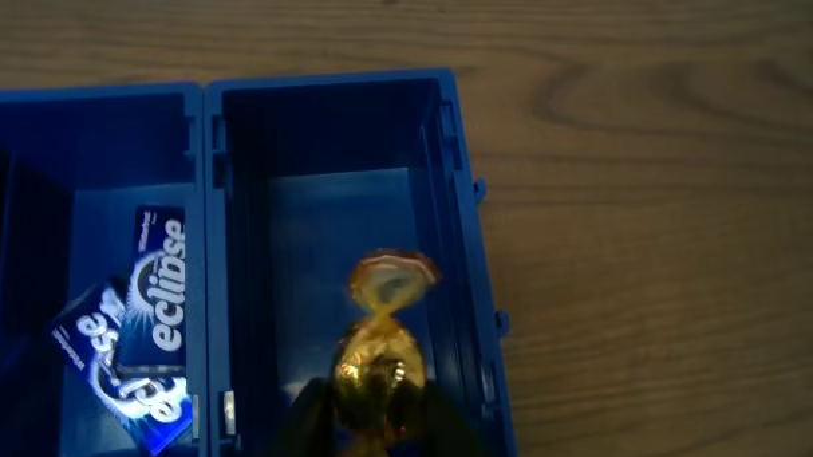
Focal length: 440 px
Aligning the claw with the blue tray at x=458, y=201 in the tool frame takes 0.027 m right and 0.010 m up.
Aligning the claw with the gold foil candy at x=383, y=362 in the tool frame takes 0.000 m right and 0.006 m up.
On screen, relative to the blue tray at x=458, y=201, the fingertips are lower.
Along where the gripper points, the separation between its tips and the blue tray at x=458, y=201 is 0.081 m.
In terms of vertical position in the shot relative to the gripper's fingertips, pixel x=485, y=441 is further down.
